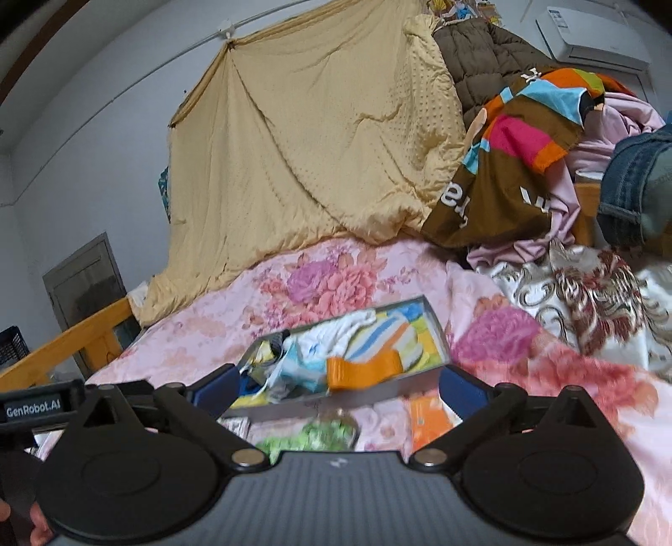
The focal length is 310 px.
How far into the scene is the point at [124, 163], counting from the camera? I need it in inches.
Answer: I'd say 48.5 in.
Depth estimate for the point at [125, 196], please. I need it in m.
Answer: Somewhere near 1.286 m.
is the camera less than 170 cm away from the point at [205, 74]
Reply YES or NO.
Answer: YES
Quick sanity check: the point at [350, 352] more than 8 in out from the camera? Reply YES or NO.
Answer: YES
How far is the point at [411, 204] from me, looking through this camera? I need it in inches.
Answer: Roughly 27.7 in from the viewpoint.
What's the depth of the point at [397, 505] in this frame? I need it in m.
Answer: 0.042 m, roughly.
